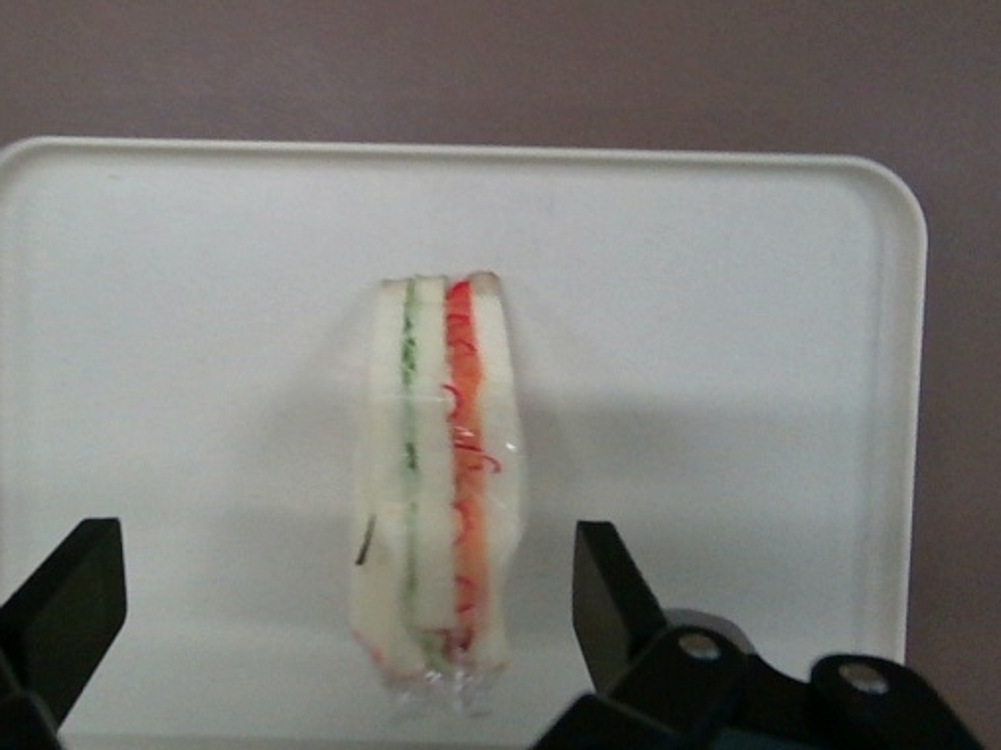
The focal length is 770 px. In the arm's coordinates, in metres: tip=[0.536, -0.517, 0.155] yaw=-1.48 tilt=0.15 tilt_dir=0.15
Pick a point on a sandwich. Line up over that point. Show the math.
Sandwich: at (441, 484)
Going straight down, the gripper lands at: (372, 459)
Gap right in the image ~ 0.020 m
Gap up in the image ~ -0.007 m
Image right, in the arm's axes = (cos(yaw), sin(yaw)) = (cos(-1.48), sin(-1.48)) = (0.091, -0.996)
Image up, in the arm's axes = (-sin(yaw), cos(yaw)) = (0.996, 0.091)
Move = gap right * image right + gap up * image up = 0.020 * (0.091, -0.996) + (-0.007) * (0.996, 0.091) = (-0.005, -0.021) m
Target = tip + move = (0.536, -0.517) + (-0.005, -0.021) = (0.531, -0.538) m
Distance to move = sqrt((-0.005)**2 + (-0.021)**2) = 0.022 m
Lined up before moving (within 0.02 m)? 0.022 >= 0.02, so no
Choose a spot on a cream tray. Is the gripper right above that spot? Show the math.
Cream tray: at (151, 318)
Going straight down, the gripper lands at: (372, 459)
Gap right in the image ~ -0.095 m
Gap up in the image ~ 0.039 m
Image right, in the arm's axes = (cos(yaw), sin(yaw)) = (cos(-1.48), sin(-1.48)) = (0.091, -0.996)
Image up, in the arm's axes = (-sin(yaw), cos(yaw)) = (0.996, 0.091)
Move = gap right * image right + gap up * image up = -0.095 * (0.091, -0.996) + 0.039 * (0.996, 0.091) = (0.030, 0.098) m
Target = tip + move = (0.536, -0.517) + (0.030, 0.098) = (0.566, -0.419) m
Distance to move = sqrt(0.030**2 + 0.098**2) = 0.102 m
Lined up (within 0.02 m)? 0.102 >= 0.02, so no
